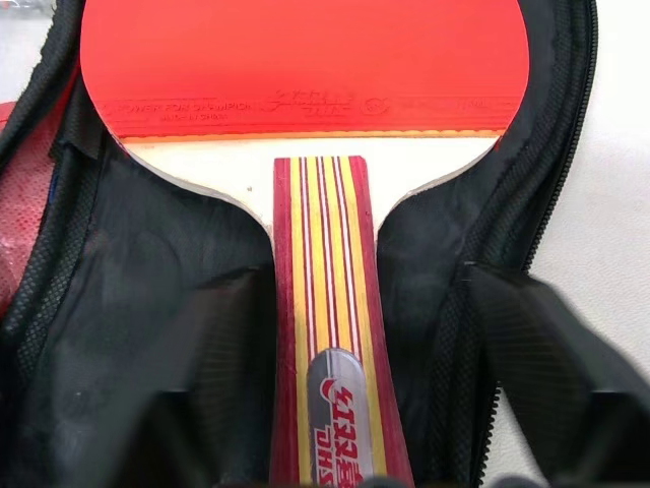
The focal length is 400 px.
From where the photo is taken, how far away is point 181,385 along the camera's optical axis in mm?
60

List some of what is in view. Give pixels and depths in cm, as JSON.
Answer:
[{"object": "table tennis paddle", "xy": [305, 92], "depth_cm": 12.0}]

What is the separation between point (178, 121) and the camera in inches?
4.50

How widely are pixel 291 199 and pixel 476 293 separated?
2.06 inches

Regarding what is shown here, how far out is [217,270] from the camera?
4.72 inches

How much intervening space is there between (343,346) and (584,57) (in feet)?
0.500

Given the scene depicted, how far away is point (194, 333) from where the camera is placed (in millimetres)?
70

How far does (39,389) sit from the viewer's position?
0.335 ft

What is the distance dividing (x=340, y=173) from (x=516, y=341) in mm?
59

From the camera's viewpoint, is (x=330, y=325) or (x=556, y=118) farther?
(x=556, y=118)

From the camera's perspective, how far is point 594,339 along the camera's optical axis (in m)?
0.067

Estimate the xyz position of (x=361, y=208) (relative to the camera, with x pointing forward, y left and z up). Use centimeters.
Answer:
(10.5, -1.1, 0.9)

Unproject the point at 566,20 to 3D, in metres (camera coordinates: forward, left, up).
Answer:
(0.160, -0.099, 0.090)

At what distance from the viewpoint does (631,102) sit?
0.161 meters

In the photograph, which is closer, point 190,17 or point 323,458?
point 323,458

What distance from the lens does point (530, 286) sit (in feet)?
0.267

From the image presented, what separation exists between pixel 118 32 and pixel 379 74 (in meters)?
0.078
